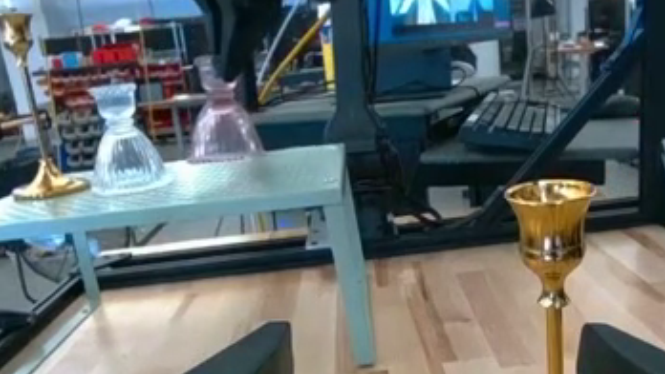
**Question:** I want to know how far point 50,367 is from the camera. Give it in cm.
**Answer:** 60.6 cm.

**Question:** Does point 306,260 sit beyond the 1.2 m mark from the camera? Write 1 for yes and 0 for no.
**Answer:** 0

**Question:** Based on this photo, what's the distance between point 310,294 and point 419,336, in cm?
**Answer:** Roughly 16.7 cm.

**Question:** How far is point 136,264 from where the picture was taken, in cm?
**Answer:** Estimated at 85.0 cm.

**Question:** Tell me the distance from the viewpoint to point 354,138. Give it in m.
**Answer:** Close to 0.751 m.

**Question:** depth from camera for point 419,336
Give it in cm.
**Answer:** 56.9 cm, roughly.

